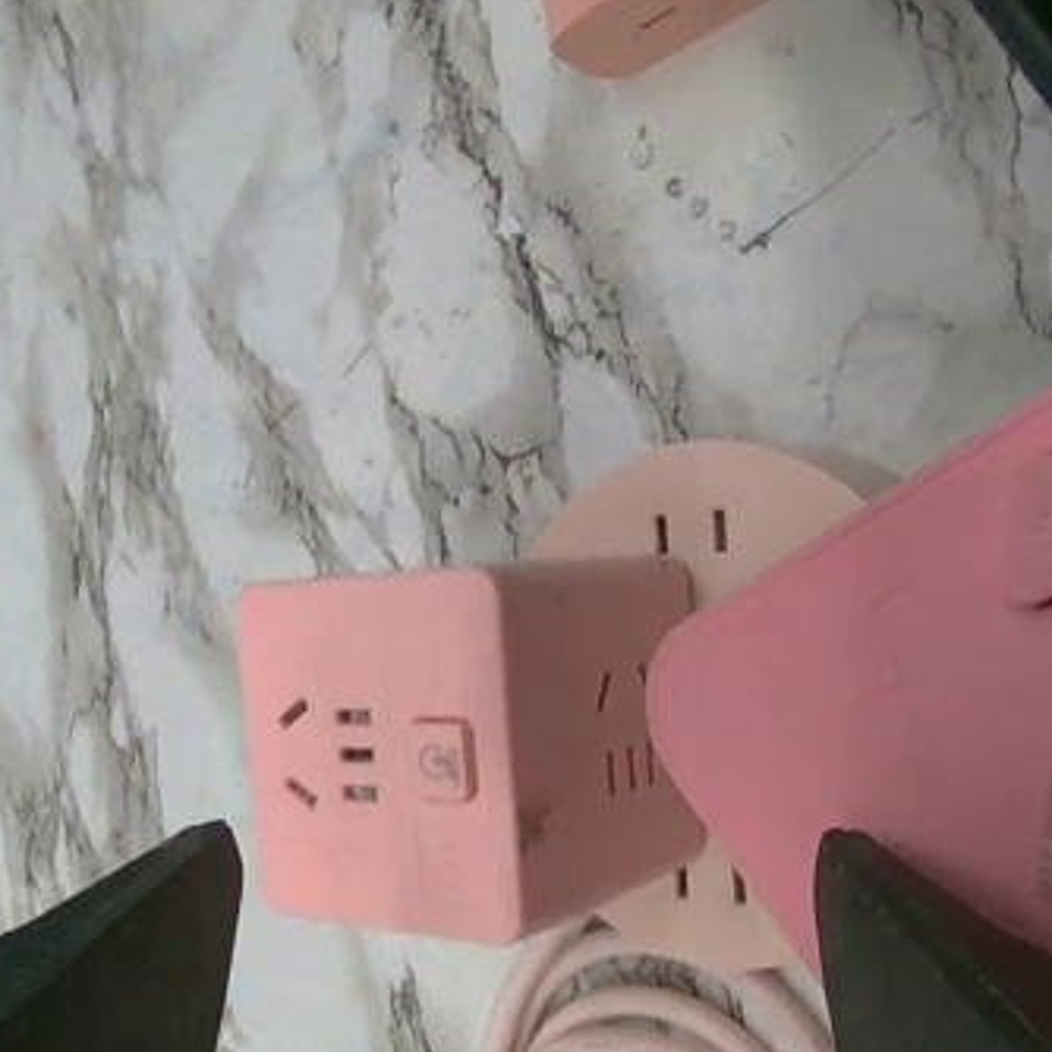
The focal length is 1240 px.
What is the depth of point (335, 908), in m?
0.211
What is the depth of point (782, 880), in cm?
16.2
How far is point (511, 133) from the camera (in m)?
0.281
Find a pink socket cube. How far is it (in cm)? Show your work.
Position in the image: (455, 773)
Edge pixels: (460, 572), (486, 939)
Span in pixels = sqrt((486 - 460)**2 + (939 - 572)**2) = 368 px
Actual span ~ 5.7 cm
Depth = focal length * actual span / span in pixels = 1240 * 5.7 / 368 = 19.2 cm
